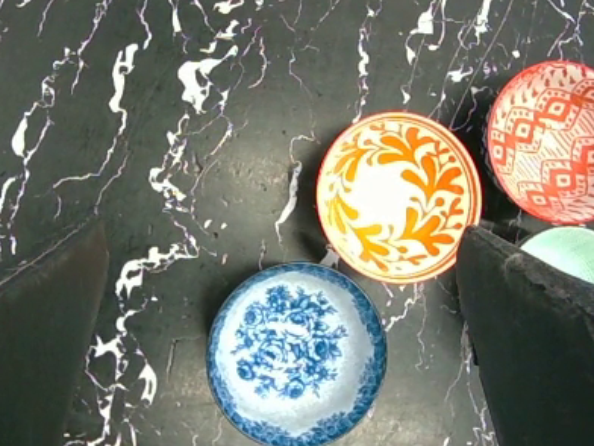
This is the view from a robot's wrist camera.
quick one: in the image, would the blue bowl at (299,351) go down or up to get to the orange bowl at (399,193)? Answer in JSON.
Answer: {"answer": "up"}
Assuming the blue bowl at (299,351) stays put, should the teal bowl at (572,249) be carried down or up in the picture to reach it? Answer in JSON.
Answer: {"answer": "down"}
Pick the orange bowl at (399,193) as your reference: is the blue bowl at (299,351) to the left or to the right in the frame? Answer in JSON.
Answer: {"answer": "left"}
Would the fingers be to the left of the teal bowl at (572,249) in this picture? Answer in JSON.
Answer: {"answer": true}
